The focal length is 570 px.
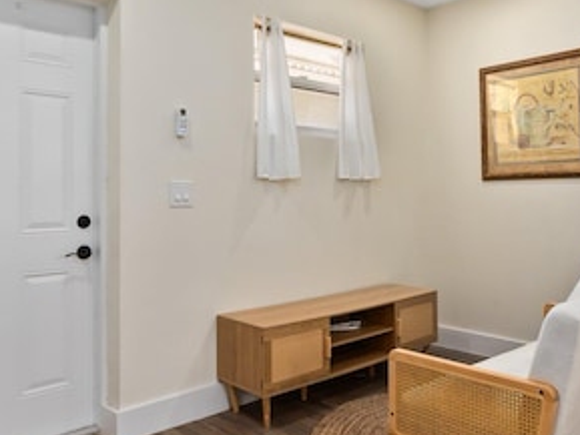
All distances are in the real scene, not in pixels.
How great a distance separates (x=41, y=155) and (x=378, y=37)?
245 cm

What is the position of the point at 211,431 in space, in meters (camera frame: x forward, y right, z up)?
(2.90, -0.38, -1.06)

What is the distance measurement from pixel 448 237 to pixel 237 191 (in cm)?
190

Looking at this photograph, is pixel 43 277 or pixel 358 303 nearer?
pixel 43 277

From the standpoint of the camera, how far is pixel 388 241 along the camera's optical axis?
13.5 ft

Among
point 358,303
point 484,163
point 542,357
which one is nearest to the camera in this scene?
point 542,357

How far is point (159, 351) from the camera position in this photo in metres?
2.90

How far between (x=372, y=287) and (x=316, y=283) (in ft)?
1.67

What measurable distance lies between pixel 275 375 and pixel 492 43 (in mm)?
2770

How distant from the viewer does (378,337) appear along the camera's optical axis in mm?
3603

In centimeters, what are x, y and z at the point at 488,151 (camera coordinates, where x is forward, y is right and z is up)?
(399, 144, 48)

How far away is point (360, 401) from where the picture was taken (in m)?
3.25

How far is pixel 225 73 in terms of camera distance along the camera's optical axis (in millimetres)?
3132

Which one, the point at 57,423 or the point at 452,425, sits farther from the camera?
the point at 57,423

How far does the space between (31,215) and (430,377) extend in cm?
190

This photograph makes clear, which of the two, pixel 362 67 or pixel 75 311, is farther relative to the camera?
pixel 362 67

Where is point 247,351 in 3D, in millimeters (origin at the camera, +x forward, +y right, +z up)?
(2950, -207, -680)

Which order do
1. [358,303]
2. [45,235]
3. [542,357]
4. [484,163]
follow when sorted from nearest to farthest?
[542,357] < [45,235] < [358,303] < [484,163]

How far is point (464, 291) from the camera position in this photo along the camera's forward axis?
13.9ft

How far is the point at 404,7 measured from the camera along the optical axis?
13.8 feet

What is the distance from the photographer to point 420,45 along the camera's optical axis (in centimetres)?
435

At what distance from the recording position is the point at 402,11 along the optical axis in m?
4.21

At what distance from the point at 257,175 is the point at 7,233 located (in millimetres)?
1319
